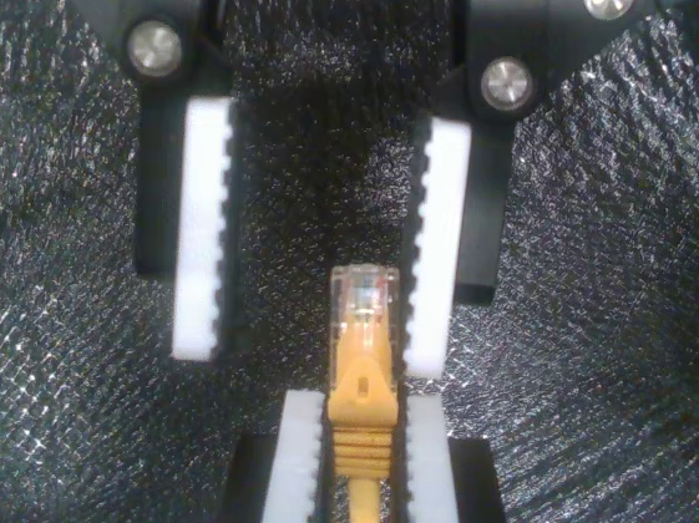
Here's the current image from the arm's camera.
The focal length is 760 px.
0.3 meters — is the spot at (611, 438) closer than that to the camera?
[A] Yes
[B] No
B

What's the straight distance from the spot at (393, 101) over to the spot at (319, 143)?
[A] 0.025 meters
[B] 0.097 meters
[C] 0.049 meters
C

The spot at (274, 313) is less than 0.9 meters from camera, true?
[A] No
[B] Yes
B

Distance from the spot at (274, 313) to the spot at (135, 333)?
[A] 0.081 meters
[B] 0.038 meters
A

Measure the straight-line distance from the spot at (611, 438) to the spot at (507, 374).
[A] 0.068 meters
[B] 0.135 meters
A

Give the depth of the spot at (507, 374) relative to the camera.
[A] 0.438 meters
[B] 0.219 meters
A

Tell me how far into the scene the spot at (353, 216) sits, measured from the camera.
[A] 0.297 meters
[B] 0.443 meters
B

